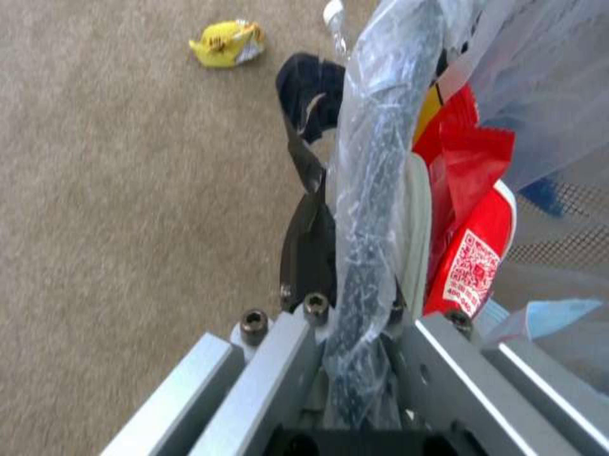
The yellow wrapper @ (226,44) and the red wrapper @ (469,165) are 35.1 cm apart.
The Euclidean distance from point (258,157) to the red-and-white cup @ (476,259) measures 28.8 cm.
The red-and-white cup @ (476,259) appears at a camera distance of 16.1 cm.
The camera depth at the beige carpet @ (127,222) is 34.4 cm.
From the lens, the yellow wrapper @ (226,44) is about 40.6 cm away.
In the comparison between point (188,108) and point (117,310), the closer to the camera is point (117,310).
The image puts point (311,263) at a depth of 12.0 cm.
